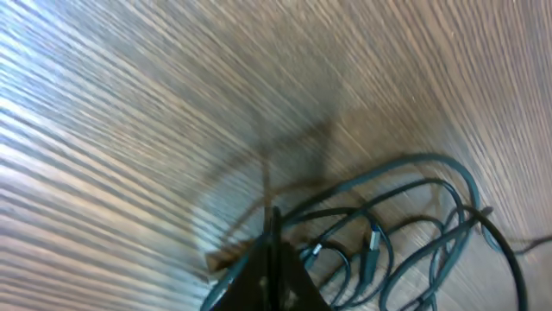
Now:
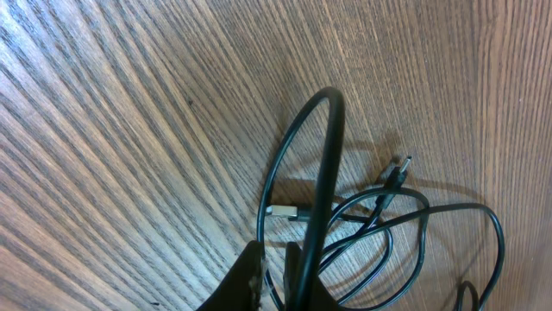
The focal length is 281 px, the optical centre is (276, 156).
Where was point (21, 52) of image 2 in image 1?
out of view
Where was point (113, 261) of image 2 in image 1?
out of view
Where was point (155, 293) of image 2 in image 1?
out of view
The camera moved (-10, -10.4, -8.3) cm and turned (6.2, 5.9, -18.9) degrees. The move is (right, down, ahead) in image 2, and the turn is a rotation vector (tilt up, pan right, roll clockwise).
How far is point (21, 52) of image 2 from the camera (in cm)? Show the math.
Match in image 1: out of view, so can't triangulate
Estimated depth ≈ 8.6 cm
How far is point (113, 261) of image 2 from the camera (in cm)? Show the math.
Match in image 1: out of view, so can't triangulate
Estimated depth ≈ 13.3 cm
